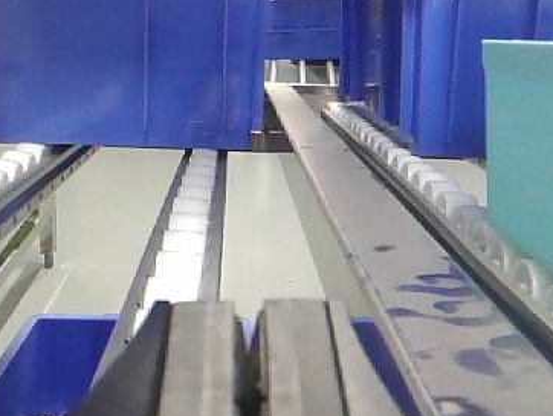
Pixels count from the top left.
depth margin pixel [97, 84] over pixel [536, 198] ... 24 centimetres
depth margin pixel [252, 144] over pixel [491, 236] ... 23 centimetres
Distance (pixel [252, 144], pixel [491, 236]) ... 28 centimetres
camera-to-pixel [130, 124] distance ... 63 centimetres
pixel [536, 198]–pixel [122, 20] distance ... 37 centimetres
measured depth of pixel [455, 51] ... 63 centimetres
pixel [122, 20] distance from viewpoint ... 61 centimetres
